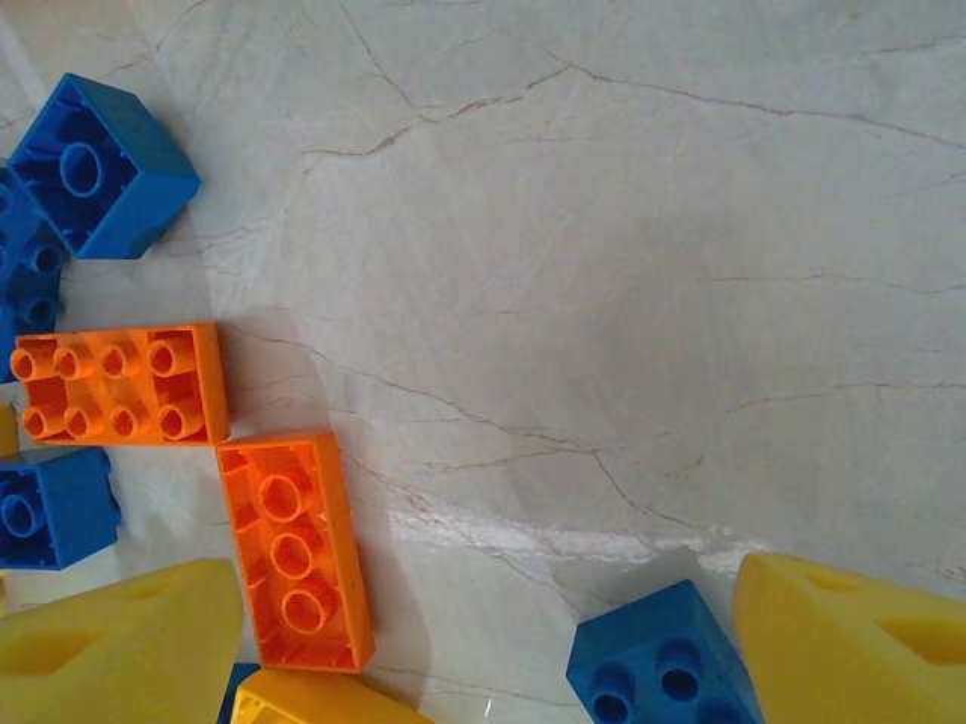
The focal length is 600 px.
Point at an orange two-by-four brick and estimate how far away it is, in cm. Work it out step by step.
Position in the image: (121, 385)
Edge pixels: (116, 329), (123, 445)
Size in the image = √((123 − 116)² + (445 − 329)²) = 116 px
Real size ≈ 3.1 cm
Distance = focal length × real size ÷ size in the image = 600 × 3.1 ÷ 116 = 16.0 cm
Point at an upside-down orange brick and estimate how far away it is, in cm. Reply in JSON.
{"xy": [295, 551], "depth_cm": 16.0}
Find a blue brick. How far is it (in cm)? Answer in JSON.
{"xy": [664, 664], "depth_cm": 11.9}
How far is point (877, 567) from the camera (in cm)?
12.5
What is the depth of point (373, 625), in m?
0.166
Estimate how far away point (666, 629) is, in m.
0.125
